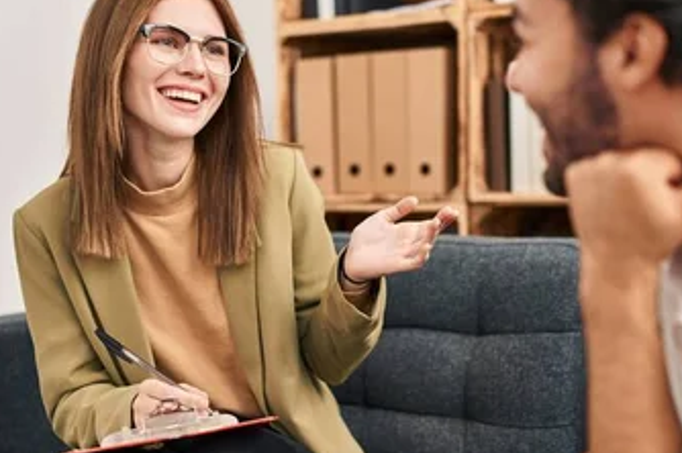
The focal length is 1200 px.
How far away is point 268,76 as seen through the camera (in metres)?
3.27

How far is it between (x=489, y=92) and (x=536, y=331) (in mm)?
952

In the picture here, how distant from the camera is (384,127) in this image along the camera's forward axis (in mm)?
2700

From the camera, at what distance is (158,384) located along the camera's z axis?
58.7 inches

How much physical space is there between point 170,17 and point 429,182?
3.63 ft

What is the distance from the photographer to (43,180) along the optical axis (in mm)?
3178

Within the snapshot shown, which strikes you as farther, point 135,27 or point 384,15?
point 384,15

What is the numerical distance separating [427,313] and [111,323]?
0.51 metres

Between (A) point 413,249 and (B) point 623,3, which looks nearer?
(B) point 623,3

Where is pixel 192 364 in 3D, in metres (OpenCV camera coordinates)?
(-0.20, 0.19, 1.65)

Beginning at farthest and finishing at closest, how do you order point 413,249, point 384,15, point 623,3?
point 384,15 → point 413,249 → point 623,3

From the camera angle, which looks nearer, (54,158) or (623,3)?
(623,3)

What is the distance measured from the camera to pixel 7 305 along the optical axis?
10.2 ft

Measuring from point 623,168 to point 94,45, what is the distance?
0.99 metres

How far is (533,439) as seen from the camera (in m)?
1.74

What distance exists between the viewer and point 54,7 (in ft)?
10.4

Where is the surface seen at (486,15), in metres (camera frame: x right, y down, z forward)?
(0.31, -0.45, 2.55)

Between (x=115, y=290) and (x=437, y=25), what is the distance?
1.34 metres

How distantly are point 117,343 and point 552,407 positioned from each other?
2.05ft

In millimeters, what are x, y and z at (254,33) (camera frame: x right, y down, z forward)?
(-234, -521, 3275)

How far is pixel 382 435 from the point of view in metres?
1.88

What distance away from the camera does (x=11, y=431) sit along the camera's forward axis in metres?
2.13

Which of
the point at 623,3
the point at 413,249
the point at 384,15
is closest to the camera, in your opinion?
the point at 623,3
